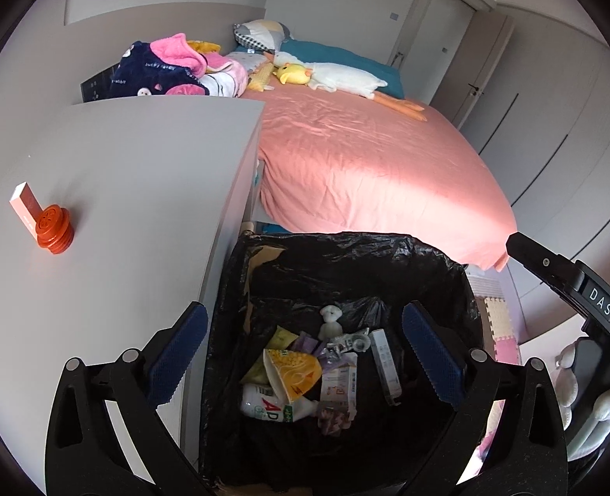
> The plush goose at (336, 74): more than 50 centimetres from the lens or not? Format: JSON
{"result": true}
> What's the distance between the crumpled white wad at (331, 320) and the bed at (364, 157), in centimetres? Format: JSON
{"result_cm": 65.5}
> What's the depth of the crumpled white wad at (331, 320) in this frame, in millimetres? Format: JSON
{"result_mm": 457}
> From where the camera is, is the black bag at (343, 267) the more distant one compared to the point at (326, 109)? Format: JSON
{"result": false}
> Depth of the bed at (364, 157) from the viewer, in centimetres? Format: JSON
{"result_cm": 86.0}
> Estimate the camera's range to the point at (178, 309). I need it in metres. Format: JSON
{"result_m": 0.149}
